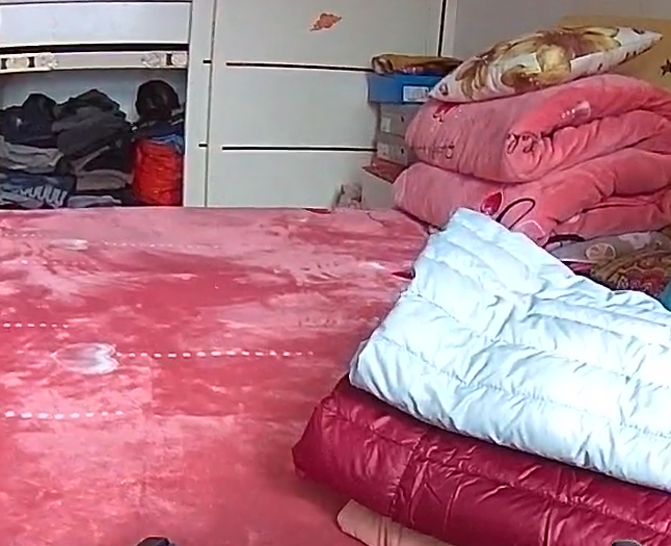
What's the depth to the bedcover at (x=23, y=352), in m?
0.77 m.
